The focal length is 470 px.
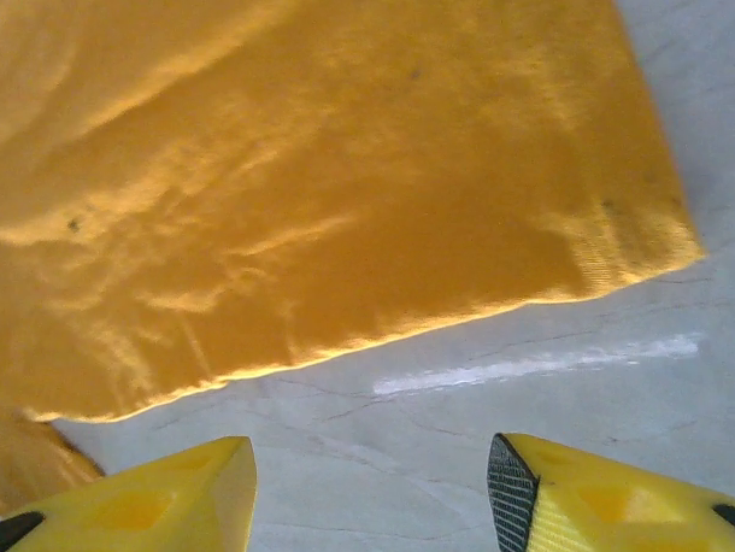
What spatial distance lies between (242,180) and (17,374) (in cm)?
24.1

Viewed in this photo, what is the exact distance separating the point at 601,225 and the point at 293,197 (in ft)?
0.333

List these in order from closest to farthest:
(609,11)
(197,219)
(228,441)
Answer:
(228,441), (609,11), (197,219)

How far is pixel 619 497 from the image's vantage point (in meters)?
0.070

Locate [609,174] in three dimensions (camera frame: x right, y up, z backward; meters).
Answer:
(0.064, 0.027, -0.126)

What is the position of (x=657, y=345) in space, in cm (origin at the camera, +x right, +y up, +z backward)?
(8.5, -2.0, -13.8)

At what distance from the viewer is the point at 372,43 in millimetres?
142

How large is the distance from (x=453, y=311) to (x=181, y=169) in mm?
121

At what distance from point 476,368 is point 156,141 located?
0.503ft

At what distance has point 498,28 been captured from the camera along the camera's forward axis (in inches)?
5.01

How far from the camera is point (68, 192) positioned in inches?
8.89

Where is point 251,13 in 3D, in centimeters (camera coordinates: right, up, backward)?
(-3.8, 8.6, -15.5)

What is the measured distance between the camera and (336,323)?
0.180m

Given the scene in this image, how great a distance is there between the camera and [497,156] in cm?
13.7

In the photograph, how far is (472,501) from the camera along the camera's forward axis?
18.7 centimetres

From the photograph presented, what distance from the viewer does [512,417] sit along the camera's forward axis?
0.546 feet

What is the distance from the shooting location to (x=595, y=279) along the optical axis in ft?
0.444

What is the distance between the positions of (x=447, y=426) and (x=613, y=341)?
68 millimetres

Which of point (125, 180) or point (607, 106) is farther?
point (125, 180)

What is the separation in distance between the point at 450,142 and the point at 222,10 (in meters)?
0.091

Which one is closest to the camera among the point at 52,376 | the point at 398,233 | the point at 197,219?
the point at 398,233

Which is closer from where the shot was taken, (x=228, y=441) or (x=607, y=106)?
(x=228, y=441)

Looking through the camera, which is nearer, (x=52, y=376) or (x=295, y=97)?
(x=295, y=97)
